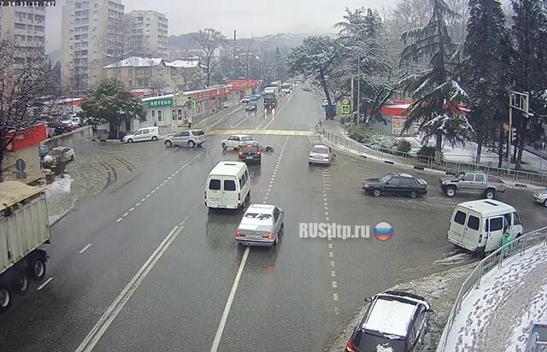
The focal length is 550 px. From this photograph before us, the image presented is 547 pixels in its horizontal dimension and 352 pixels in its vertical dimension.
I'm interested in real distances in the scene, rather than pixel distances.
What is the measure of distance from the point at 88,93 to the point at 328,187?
31672mm

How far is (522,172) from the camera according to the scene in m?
35.6

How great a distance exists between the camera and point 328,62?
68.2 meters

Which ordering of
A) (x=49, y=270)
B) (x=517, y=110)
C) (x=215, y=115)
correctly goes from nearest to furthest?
(x=49, y=270) < (x=517, y=110) < (x=215, y=115)

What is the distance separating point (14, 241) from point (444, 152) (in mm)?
39725

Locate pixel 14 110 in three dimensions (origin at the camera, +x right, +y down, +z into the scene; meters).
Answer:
(-12.45, -3.15, 26.47)

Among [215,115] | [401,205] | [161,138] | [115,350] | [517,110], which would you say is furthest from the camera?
[215,115]

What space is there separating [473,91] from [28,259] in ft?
108

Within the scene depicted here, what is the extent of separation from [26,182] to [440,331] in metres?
24.3

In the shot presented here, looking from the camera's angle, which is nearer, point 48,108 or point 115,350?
point 115,350

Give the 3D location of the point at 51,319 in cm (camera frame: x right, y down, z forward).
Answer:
(-581, 375, 1441)

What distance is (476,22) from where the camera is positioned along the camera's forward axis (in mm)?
39688

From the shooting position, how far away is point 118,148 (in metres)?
47.4

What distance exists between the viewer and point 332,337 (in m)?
13.8

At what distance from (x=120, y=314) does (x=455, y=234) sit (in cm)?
1262

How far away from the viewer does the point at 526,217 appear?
26.4m

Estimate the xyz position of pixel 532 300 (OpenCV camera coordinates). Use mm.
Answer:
(7424, 3571, 15789)

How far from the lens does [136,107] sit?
178 ft

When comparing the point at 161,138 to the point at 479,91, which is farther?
the point at 161,138

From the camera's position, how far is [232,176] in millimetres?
24453

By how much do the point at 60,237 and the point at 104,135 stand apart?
1331 inches

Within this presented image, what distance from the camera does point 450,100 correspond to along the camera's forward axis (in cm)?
3834

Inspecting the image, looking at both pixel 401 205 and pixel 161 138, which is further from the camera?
pixel 161 138
